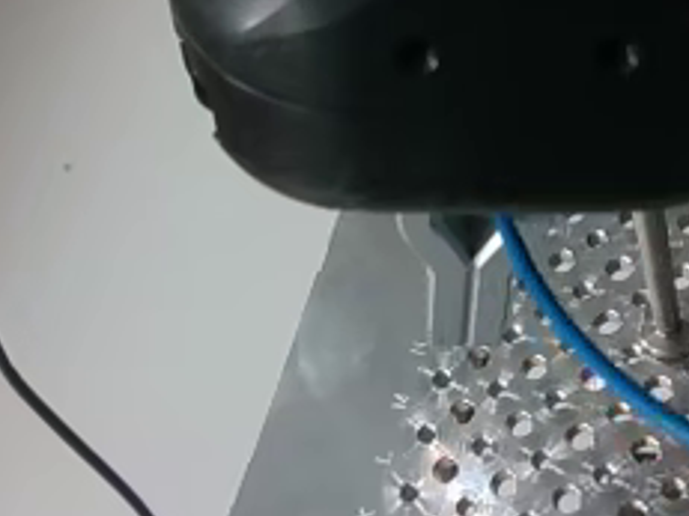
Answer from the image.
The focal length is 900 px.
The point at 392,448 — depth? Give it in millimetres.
Around 307 mm.
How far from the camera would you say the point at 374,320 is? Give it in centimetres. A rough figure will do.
Around 33 cm.
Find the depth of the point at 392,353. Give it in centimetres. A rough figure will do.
Around 32 cm.
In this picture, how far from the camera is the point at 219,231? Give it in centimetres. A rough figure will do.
Around 128 cm.
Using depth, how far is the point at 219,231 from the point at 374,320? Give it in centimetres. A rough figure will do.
Around 97 cm.
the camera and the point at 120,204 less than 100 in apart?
Yes.
